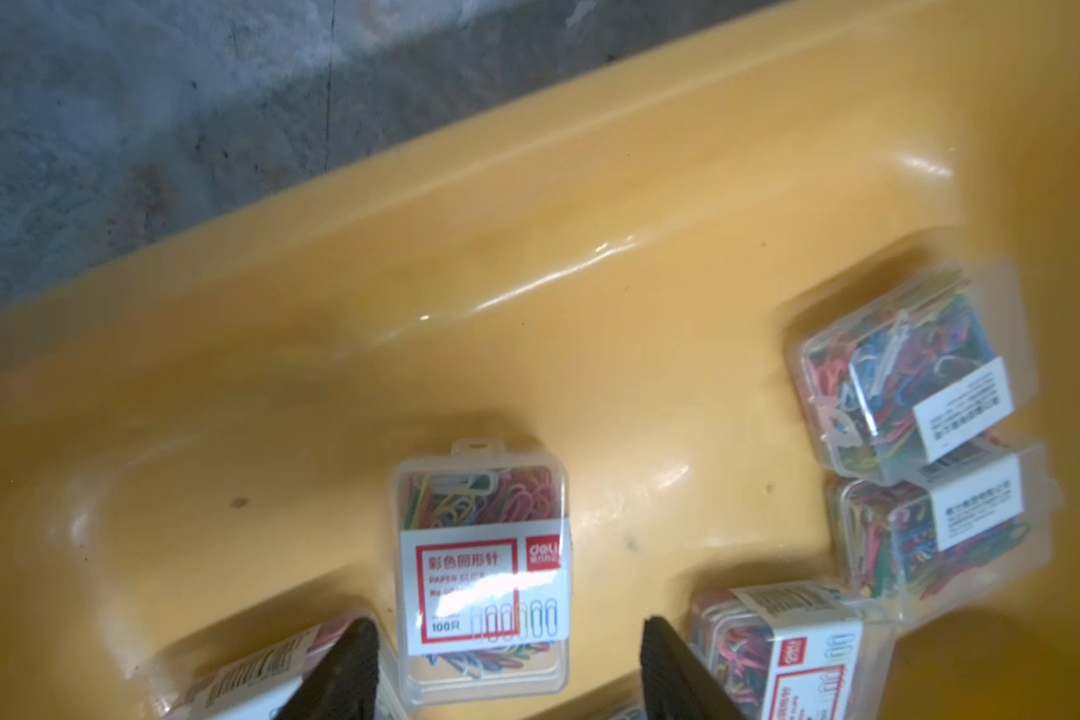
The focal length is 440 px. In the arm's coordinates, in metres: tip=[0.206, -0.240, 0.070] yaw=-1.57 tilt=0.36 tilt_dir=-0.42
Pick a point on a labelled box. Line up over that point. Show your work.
Labelled box: pixel (483, 521)
Spot straight below the gripper: (493, 566)
Error right in the picture ≈ -0.003 m
Error up in the picture ≈ 0.012 m
Picture right, in the arm's axes = (cos(yaw), sin(yaw)) = (cos(-1.57), sin(-1.57)) = (0.001, -1.000)
Picture up, in the arm's axes = (-sin(yaw), cos(yaw)) = (1.000, 0.001)
Move = error right × picture right + error up × picture up = -0.003 × (0.001, -1.000) + 0.012 × (1.000, 0.001) = (0.012, 0.003) m
New position = tip + move = (0.206, -0.240) + (0.012, 0.003) = (0.218, -0.237) m
Length of the move = √(0.012² + 0.003²) = 0.012 m
Lined up before the move (within 0.02 m)? 0.012 < 0.02, so yes
